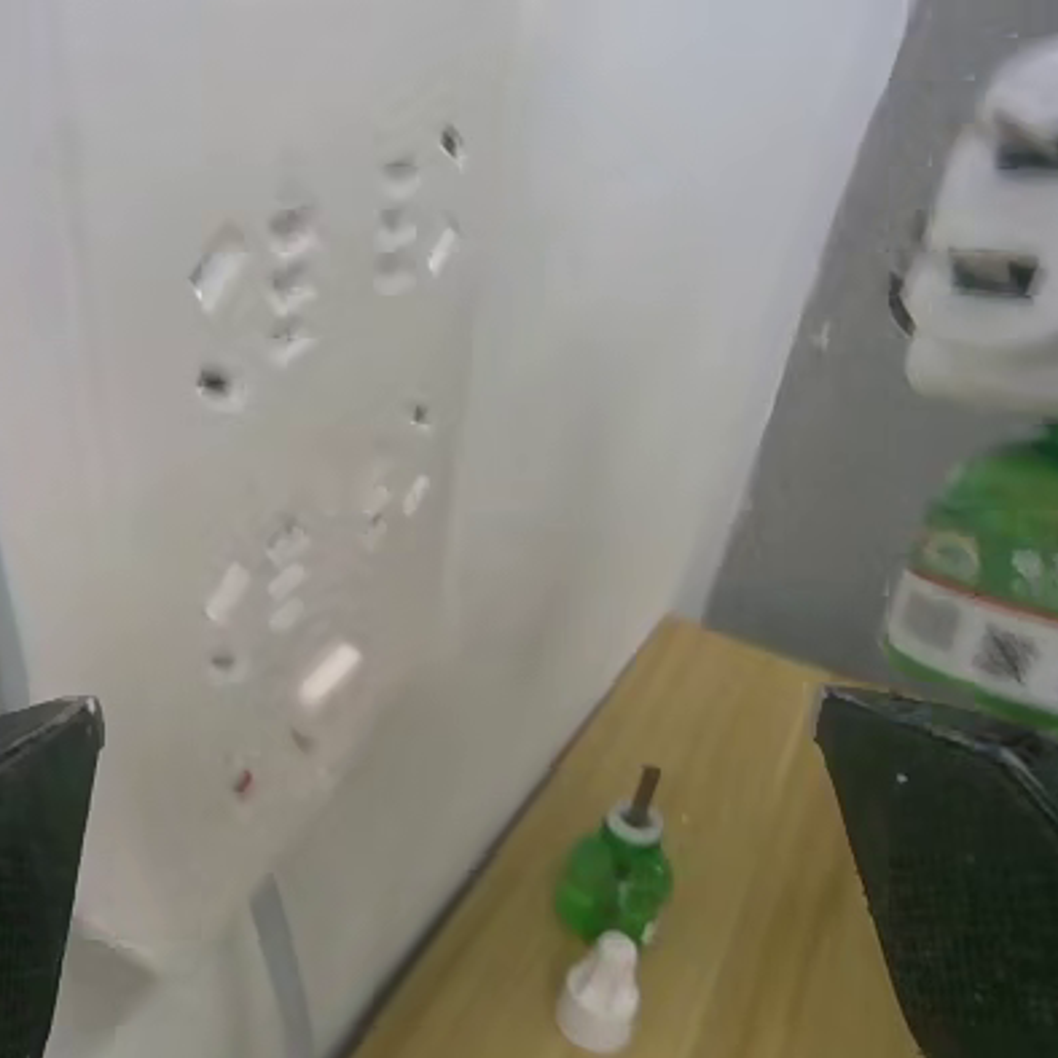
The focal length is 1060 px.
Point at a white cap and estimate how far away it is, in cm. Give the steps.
Location: (594, 992)
Edges: (597, 941), (597, 1053)
Size in the image = 1053 - 941 = 112 px
Actual size: about 3.8 cm
Distance from the camera = focal length * actual size / size in the image = 1060 * 3.8 / 112 = 36.0 cm
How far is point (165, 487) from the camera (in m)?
0.127
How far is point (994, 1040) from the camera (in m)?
0.075
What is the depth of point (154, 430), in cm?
12.1
